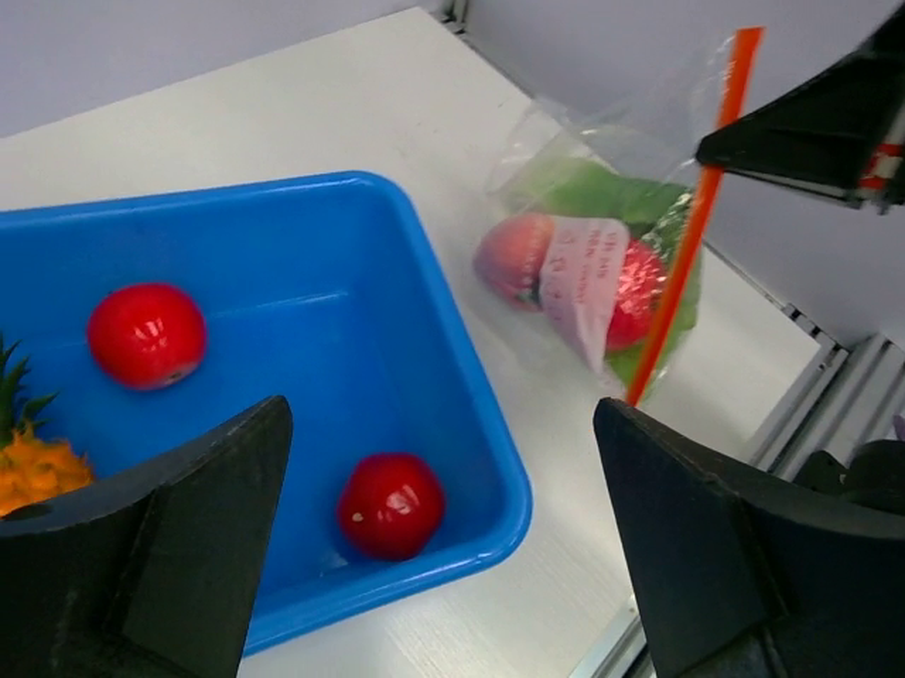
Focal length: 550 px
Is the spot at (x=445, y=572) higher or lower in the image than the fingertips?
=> lower
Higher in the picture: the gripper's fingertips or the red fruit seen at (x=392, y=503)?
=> the gripper's fingertips
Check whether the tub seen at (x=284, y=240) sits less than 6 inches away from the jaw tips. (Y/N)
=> N
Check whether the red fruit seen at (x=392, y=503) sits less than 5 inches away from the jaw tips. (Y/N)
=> N
